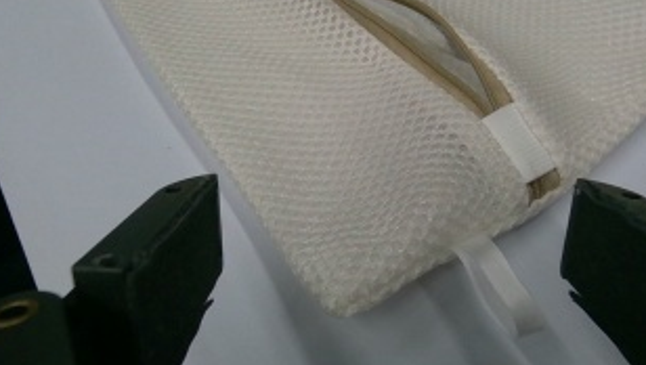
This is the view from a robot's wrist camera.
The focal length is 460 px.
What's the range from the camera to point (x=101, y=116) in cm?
17.4 centimeters

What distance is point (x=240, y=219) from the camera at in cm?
14.4 centimeters

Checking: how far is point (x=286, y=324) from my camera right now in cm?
12.8 centimeters

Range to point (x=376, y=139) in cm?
14.6 centimeters

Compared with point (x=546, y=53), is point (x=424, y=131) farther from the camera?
no

